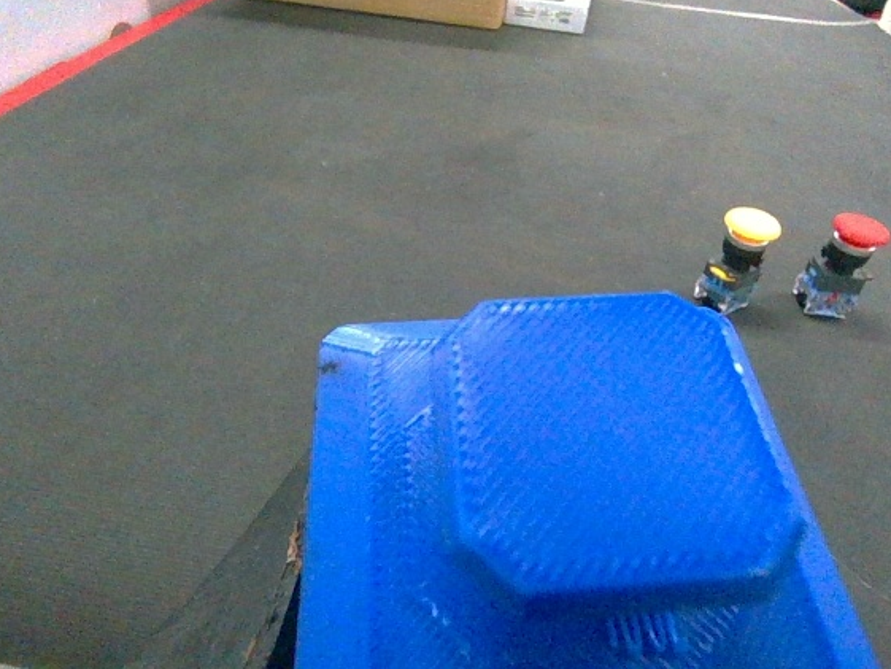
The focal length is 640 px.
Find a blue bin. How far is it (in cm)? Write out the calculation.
Pixel: (555, 482)
Edges: (310, 481), (798, 481)
Span in the image = 798 - 310 = 488 px
Real span ~ 4.8 cm
Distance = focal length * real span / span in the image = 640 * 4.8 / 488 = 6.3 cm
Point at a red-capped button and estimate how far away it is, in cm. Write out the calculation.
Pixel: (858, 231)
Edges: (836, 231), (888, 231)
Span in the image = 888 - 836 = 52 px
Real span ~ 3.8 cm
Distance = focal length * real span / span in the image = 640 * 3.8 / 52 = 46.8 cm
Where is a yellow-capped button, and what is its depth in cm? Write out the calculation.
Pixel: (752, 224)
Edges: (725, 220), (780, 231)
Span in the image = sqrt((780 - 725)**2 + (231 - 220)**2) = 56 px
Real span ~ 3.8 cm
Distance = focal length * real span / span in the image = 640 * 3.8 / 56 = 43.4 cm
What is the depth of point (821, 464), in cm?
39.3
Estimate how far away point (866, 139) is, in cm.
83.8
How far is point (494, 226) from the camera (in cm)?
58.3
